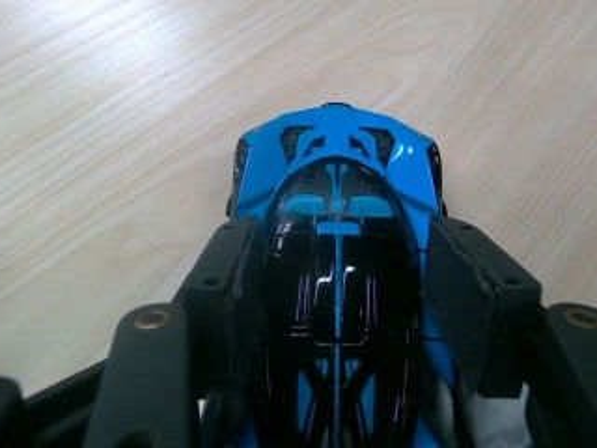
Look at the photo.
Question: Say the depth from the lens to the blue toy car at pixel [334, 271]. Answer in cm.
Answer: 8.8cm

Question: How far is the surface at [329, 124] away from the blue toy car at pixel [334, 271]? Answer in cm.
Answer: 7.1cm

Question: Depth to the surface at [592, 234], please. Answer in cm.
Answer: 14.2cm

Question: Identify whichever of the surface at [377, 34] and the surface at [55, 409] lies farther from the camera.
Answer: The surface at [377, 34]

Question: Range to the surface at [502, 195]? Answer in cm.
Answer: 15.0cm

